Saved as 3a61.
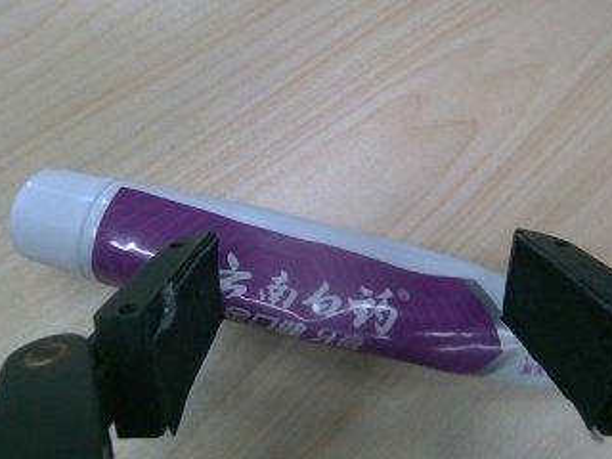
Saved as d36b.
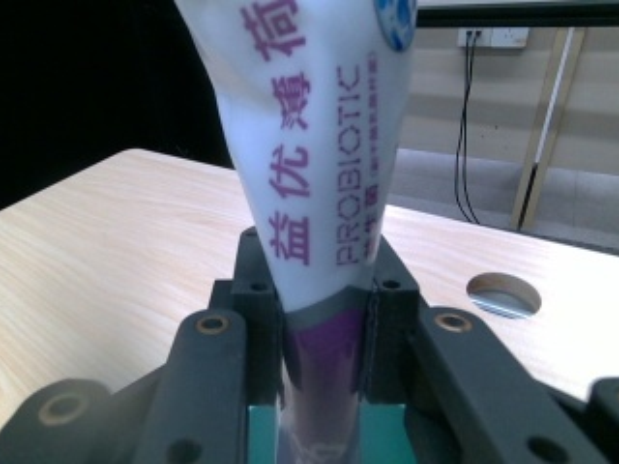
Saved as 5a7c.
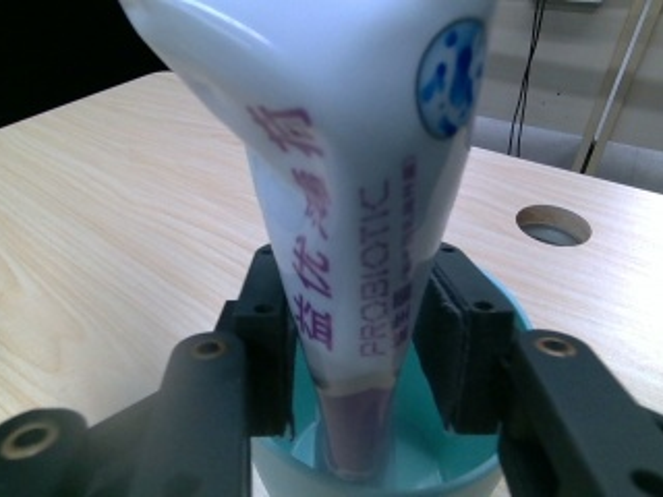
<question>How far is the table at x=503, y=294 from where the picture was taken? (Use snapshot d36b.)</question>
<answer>342 millimetres</answer>
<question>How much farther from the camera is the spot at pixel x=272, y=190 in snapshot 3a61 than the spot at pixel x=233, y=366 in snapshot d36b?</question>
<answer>82 millimetres</answer>
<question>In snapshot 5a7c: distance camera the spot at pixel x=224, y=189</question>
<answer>379 millimetres</answer>
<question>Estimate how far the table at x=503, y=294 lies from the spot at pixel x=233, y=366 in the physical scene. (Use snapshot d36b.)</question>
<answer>326 millimetres</answer>
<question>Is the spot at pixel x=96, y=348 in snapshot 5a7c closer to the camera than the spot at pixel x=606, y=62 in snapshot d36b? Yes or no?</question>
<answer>yes</answer>
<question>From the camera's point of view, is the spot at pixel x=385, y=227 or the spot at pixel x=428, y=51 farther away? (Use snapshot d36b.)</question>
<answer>the spot at pixel x=428, y=51</answer>
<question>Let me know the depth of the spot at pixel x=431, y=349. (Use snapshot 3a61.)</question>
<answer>93 millimetres</answer>
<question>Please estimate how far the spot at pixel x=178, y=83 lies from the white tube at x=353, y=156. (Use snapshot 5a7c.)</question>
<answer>617 millimetres</answer>
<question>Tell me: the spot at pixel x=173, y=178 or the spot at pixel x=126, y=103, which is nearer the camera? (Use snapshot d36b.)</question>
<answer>the spot at pixel x=173, y=178</answer>
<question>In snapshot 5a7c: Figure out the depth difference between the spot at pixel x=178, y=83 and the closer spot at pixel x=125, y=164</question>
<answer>165 millimetres</answer>
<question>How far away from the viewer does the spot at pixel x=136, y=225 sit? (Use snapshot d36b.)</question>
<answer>448 millimetres</answer>
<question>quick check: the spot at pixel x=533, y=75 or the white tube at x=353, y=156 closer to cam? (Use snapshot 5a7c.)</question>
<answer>the white tube at x=353, y=156</answer>
